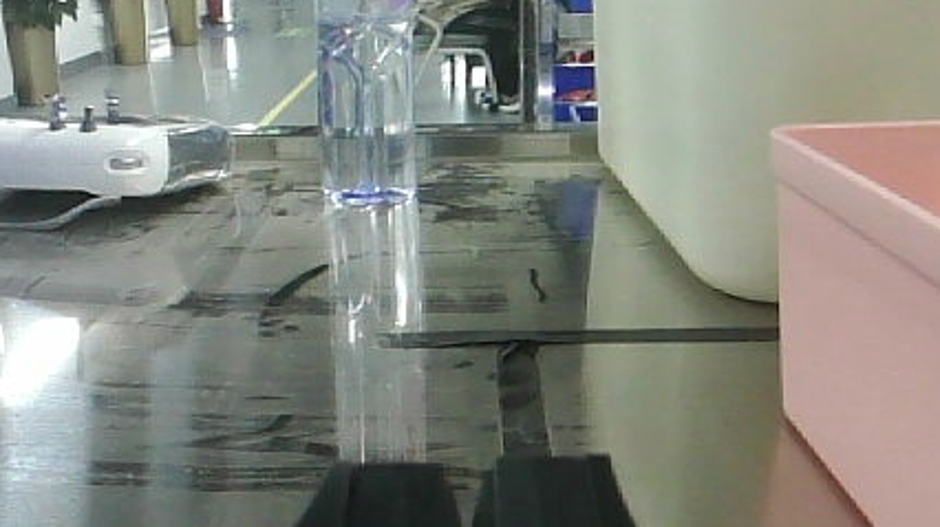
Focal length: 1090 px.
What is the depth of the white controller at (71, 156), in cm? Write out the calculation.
Physical span: about 4.1 cm
Edges: (70, 191), (73, 121)
Span in pixels = sqrt((73 - 70)^2 + (191 - 121)^2) = 70 px
Depth = focal length * physical span / span in pixels = 1090 * 4.1 / 70 = 63.8 cm
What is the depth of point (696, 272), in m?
0.509
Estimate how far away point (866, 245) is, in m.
0.296
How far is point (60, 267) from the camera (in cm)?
54.7
